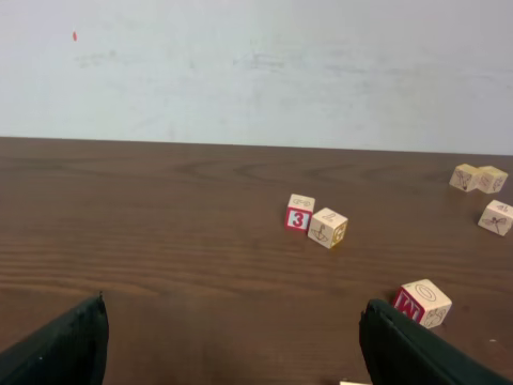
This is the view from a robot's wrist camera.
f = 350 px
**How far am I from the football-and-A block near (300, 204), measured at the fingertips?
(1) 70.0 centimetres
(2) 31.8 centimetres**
(2)

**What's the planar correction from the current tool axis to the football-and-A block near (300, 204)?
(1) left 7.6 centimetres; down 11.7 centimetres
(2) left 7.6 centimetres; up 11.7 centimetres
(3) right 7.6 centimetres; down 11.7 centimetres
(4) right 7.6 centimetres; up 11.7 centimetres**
(3)

